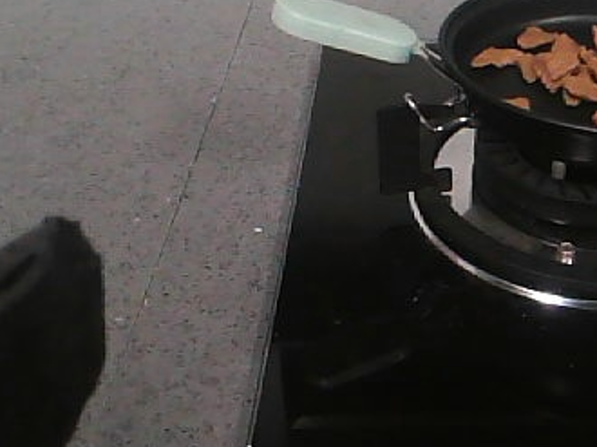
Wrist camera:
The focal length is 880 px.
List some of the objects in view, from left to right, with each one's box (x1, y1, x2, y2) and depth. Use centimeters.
brown food piece: [470, 47, 523, 69]; 45.1 cm
brown food piece: [516, 25, 559, 51]; 47.2 cm
brown food piece: [517, 54, 539, 83]; 44.4 cm
brown food piece: [539, 34, 581, 83]; 42.9 cm

